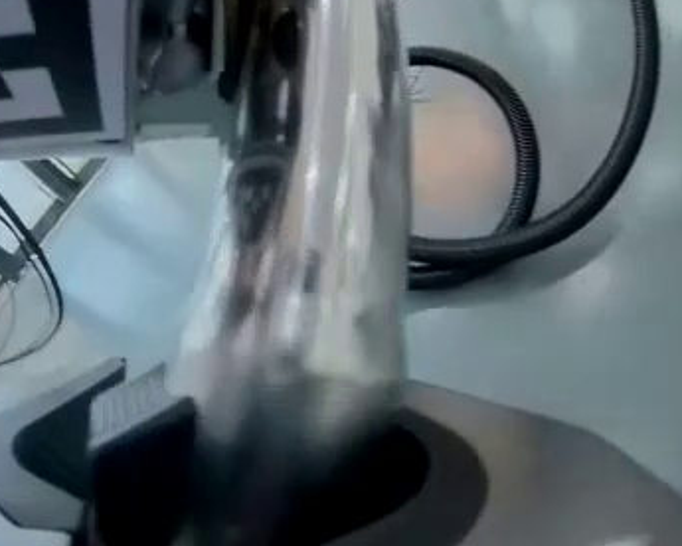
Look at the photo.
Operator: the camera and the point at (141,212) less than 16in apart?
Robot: no
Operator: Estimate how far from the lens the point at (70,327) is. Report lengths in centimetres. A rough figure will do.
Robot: roughly 73cm
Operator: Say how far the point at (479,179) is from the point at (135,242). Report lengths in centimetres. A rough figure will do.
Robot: roughly 100cm
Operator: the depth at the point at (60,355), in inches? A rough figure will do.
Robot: roughly 27in
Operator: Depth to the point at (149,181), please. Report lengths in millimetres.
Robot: roughly 1142mm
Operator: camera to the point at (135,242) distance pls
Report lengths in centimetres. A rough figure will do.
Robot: roughly 87cm
